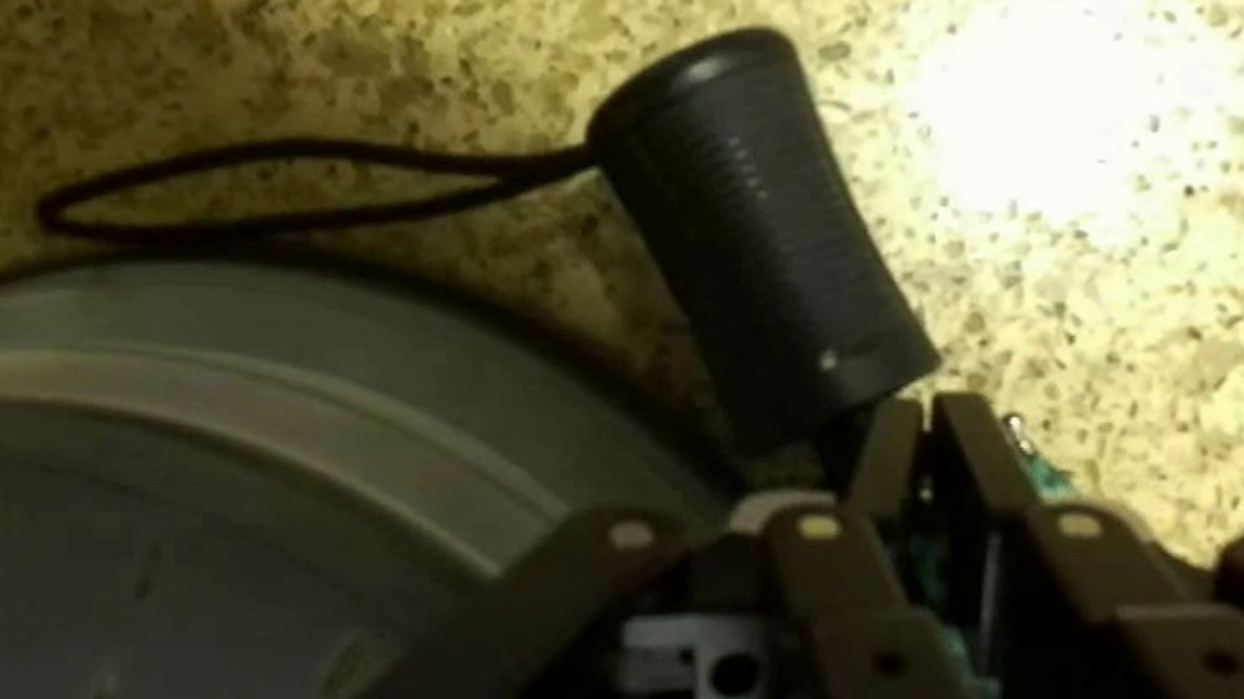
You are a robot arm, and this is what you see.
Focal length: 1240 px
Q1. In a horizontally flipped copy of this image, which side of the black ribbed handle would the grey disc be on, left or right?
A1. Right

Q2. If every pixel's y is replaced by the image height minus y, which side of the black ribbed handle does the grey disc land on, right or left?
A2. Left

